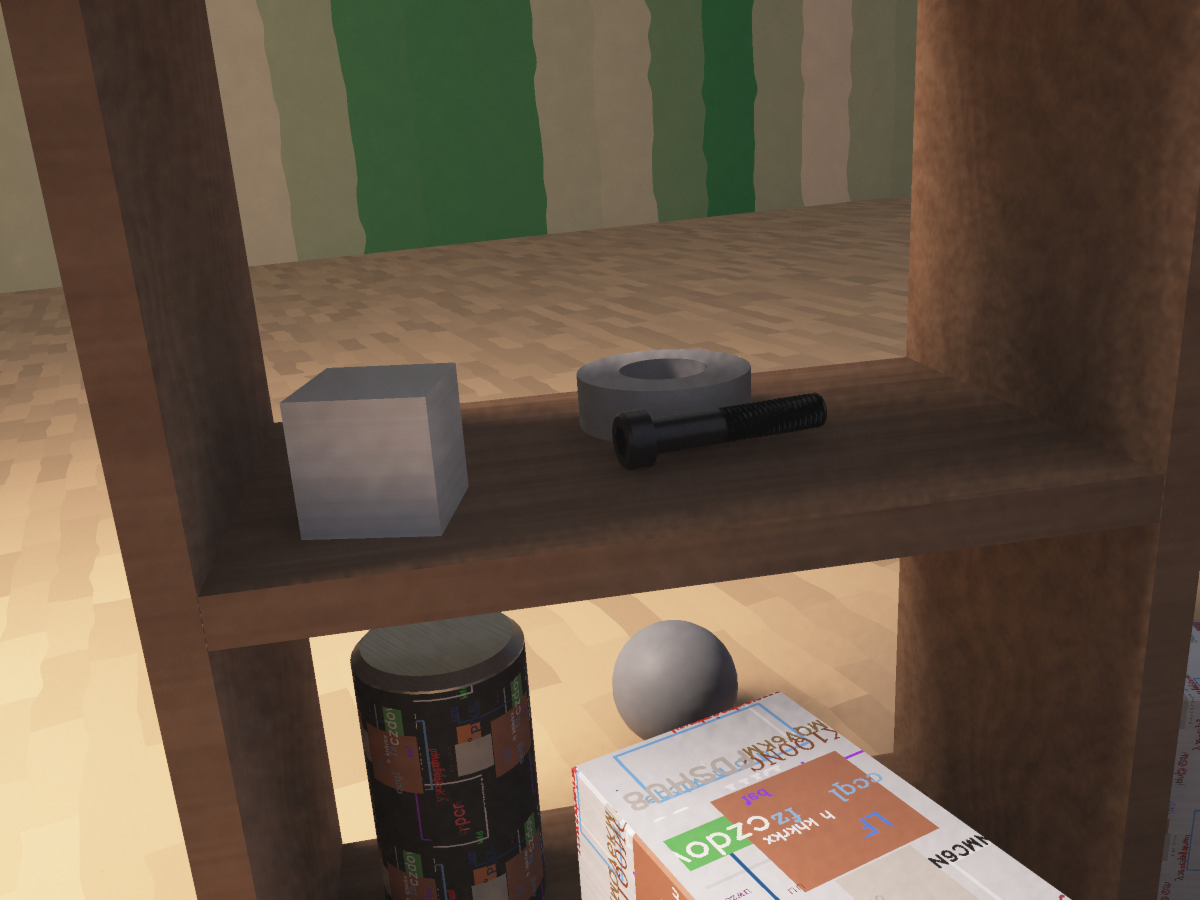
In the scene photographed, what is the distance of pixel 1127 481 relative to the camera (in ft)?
0.968

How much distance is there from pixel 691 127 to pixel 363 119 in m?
0.998

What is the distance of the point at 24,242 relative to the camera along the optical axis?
8.205ft

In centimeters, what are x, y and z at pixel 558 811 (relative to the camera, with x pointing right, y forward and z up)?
(-1.9, 48.2, -16.9)

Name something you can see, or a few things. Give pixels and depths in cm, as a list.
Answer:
- ball [672,678]: 51.6 cm
- bolt [710,427]: 32.8 cm

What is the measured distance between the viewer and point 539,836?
415mm

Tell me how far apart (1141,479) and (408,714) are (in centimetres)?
25.0

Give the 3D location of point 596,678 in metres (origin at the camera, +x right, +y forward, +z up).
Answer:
(-0.002, 0.623, -0.138)

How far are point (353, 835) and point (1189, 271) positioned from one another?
1.391 feet

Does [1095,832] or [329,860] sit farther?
[329,860]

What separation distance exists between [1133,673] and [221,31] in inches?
107.48

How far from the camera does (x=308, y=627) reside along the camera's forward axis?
0.263m

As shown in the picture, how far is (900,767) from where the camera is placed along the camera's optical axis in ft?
1.633

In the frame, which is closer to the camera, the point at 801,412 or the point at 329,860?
the point at 801,412

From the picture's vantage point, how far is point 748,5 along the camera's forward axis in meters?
3.123

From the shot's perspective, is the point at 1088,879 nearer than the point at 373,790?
Yes

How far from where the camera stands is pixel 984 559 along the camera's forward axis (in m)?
0.402

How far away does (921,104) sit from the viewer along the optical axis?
41.1 cm
